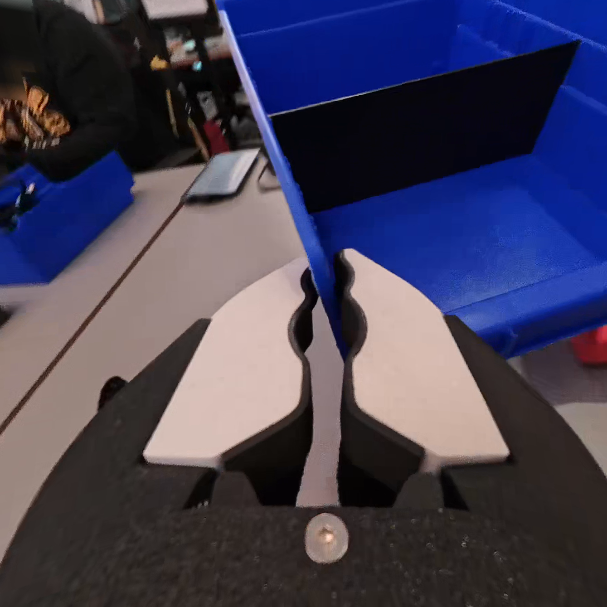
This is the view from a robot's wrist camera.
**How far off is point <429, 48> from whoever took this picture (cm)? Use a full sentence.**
The depth of point <429, 48> is 30.0 centimeters.

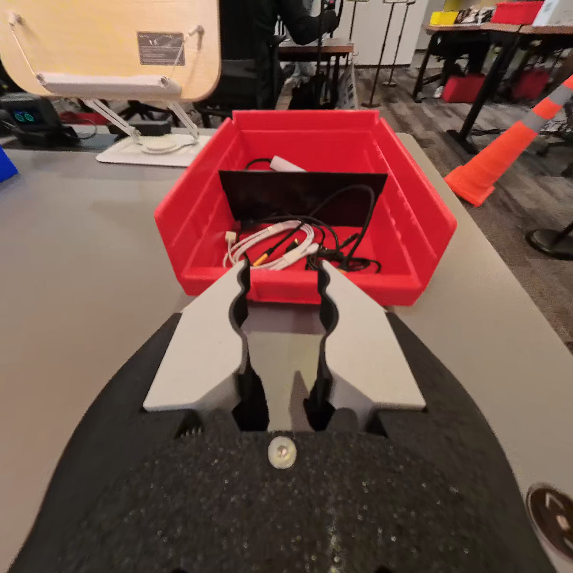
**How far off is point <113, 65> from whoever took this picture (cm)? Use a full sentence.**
The depth of point <113, 65> is 36.9 centimeters.

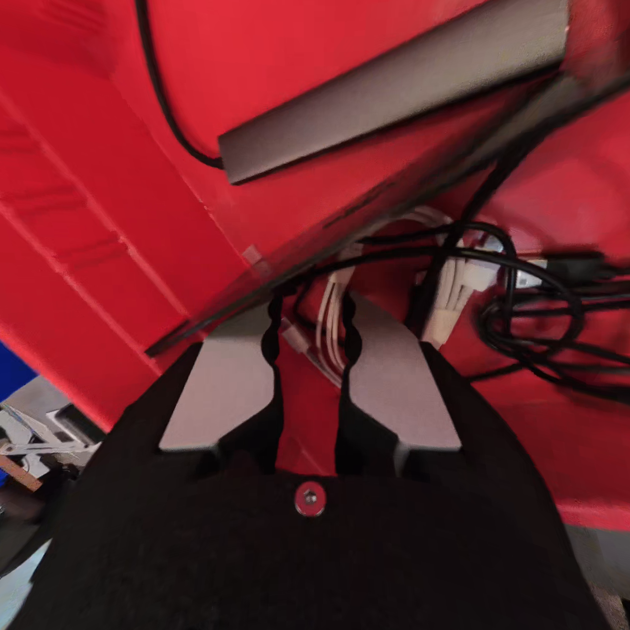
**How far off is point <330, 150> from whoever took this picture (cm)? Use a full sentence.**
The depth of point <330, 150> is 10.7 centimeters.

